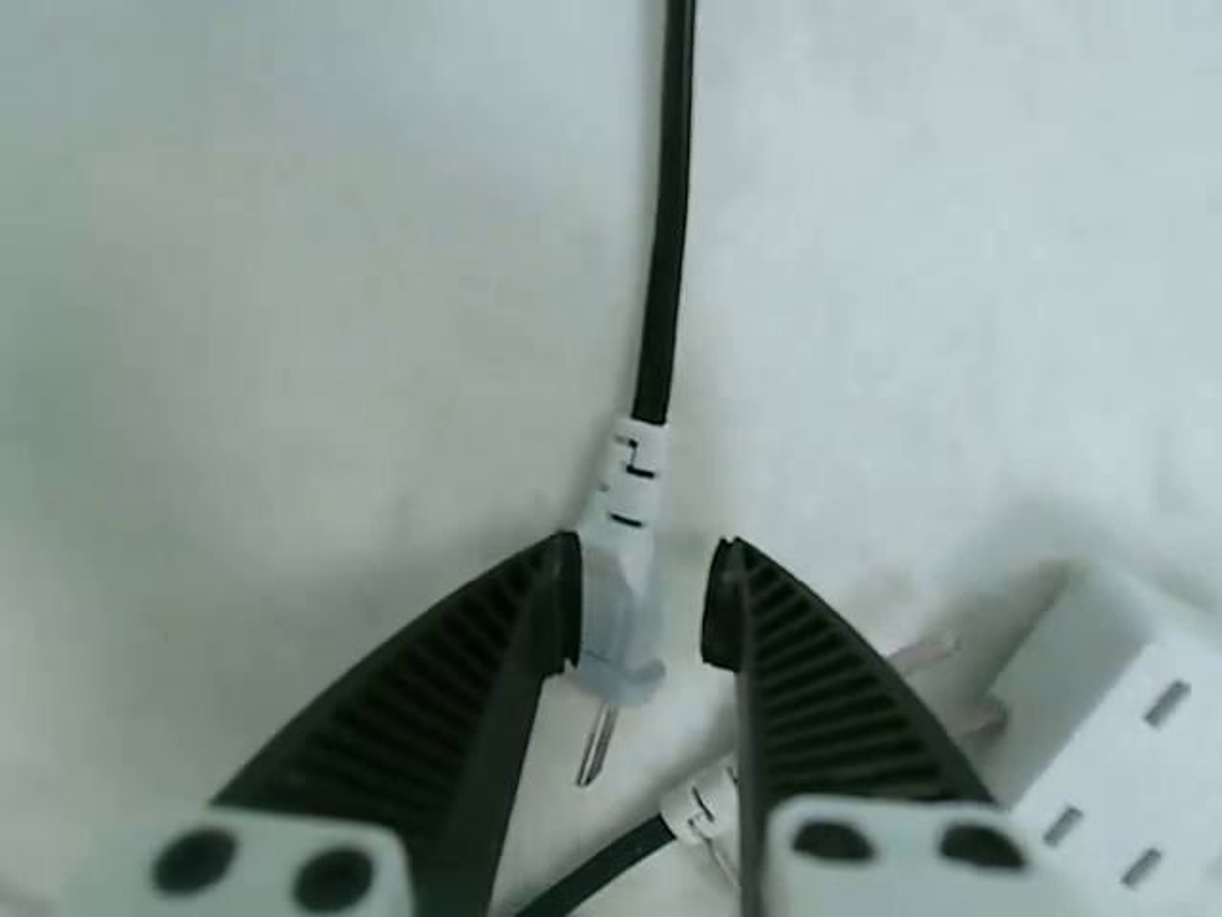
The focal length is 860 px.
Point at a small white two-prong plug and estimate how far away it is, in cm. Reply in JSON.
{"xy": [621, 575], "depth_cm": 14.0}
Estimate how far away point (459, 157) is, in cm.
12.7
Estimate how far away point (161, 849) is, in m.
0.07
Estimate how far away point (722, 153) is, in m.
0.12
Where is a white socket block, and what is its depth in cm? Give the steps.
Location: (1127, 717)
Opposite edges: (1100, 575), (1100, 875)
Apparent size = 875 - 575 = 300 px
Real size ≈ 4.5 cm
Depth = focal length × real size / apparent size = 860 × 4.5 / 300 = 12.9 cm
